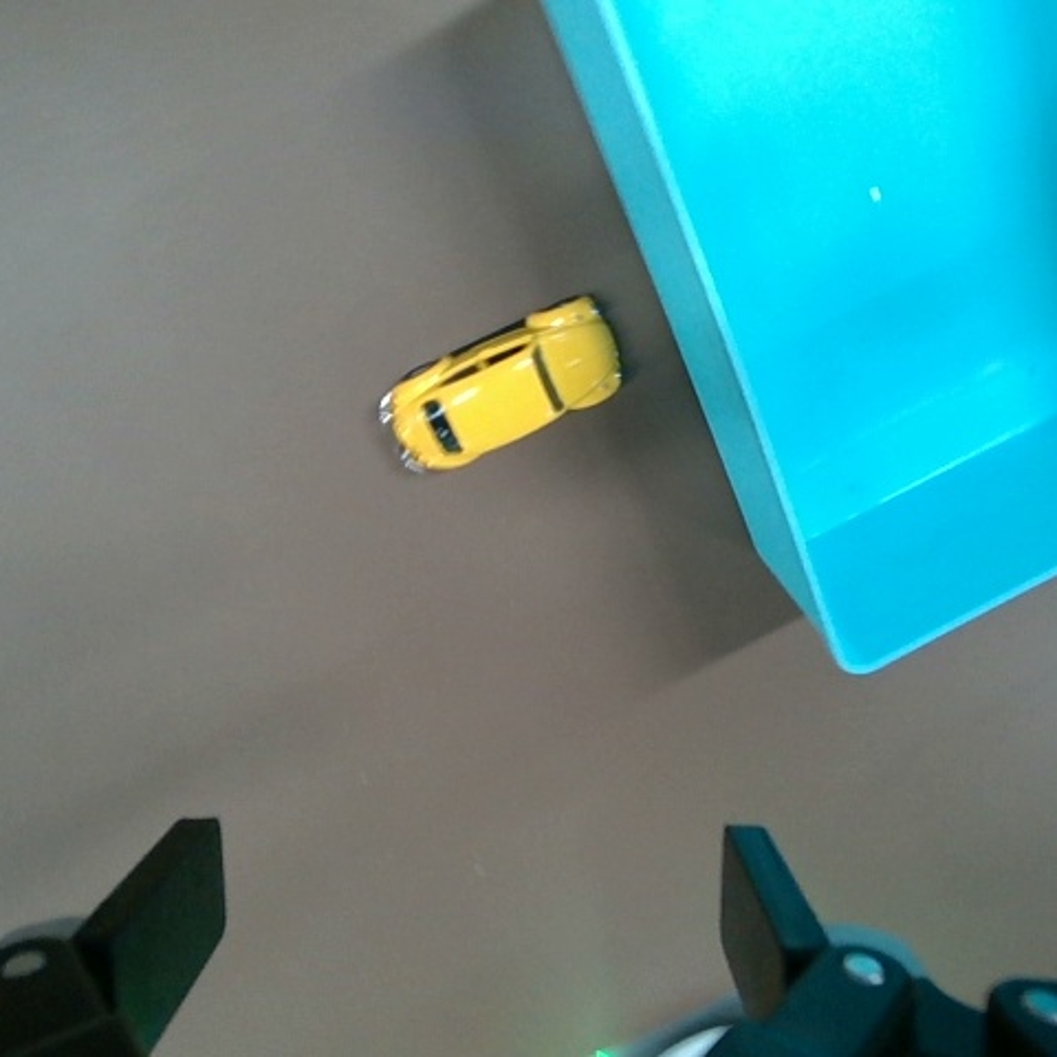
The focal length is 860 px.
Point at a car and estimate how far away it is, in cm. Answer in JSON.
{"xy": [505, 388], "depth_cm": 37.3}
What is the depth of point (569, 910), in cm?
53.4
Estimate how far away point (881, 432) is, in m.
0.45
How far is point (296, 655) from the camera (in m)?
0.43
